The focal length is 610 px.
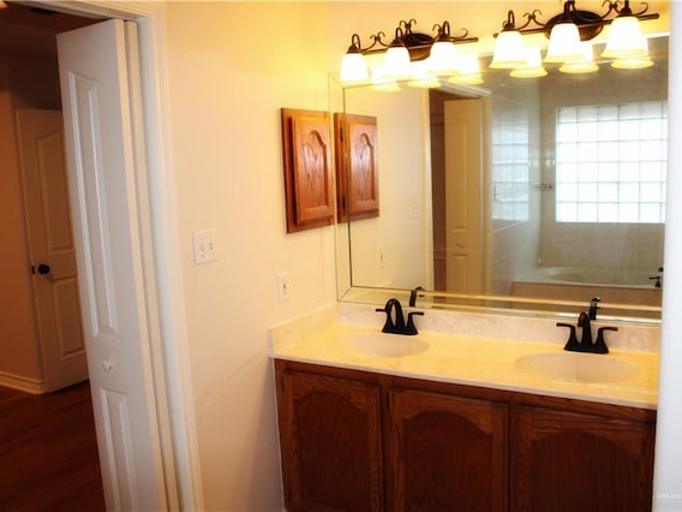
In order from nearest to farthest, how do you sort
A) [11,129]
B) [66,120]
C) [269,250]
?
[66,120] < [269,250] < [11,129]

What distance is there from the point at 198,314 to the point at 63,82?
870 millimetres

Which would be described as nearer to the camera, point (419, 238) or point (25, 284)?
point (419, 238)

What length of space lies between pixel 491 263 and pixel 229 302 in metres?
1.06

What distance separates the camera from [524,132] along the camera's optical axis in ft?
7.61

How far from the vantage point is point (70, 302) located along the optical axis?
14.2ft

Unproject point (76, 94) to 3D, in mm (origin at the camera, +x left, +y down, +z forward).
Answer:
(838, -511, 1924)

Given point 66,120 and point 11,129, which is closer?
point 66,120

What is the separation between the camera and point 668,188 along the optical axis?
1115mm

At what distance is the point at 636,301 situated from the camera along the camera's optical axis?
7.23ft

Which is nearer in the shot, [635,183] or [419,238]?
[635,183]

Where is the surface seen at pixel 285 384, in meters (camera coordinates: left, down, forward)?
(0.22, 0.51, 2.43)

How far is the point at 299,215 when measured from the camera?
2486 mm

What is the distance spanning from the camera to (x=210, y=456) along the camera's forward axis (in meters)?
2.14

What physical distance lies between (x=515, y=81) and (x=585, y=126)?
1.02 ft

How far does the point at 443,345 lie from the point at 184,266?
1082 millimetres

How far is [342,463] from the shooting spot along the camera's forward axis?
7.74ft

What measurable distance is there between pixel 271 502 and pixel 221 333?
82cm

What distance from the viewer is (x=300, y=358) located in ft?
7.77

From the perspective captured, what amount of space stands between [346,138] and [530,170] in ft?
2.63

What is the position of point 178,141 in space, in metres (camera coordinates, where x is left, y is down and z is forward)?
(0.52, -0.36, 1.93)

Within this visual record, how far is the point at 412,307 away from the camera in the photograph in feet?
8.59

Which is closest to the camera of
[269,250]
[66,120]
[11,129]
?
[66,120]
